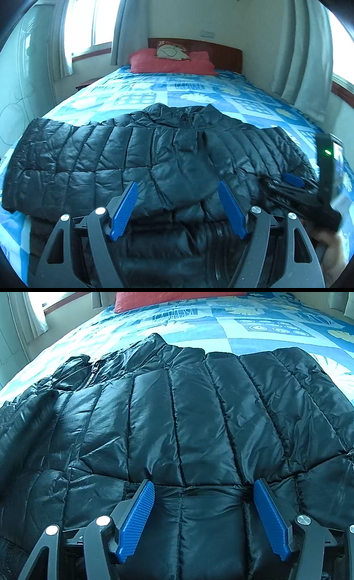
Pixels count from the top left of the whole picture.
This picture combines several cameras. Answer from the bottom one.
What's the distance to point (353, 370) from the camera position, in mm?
195 mm
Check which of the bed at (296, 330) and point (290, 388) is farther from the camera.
the bed at (296, 330)
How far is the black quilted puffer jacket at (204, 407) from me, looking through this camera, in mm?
146 mm
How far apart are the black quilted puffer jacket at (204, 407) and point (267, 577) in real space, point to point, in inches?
5.0 in
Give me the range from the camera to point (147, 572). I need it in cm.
8.0 cm
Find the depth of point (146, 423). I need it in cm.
14.8 cm
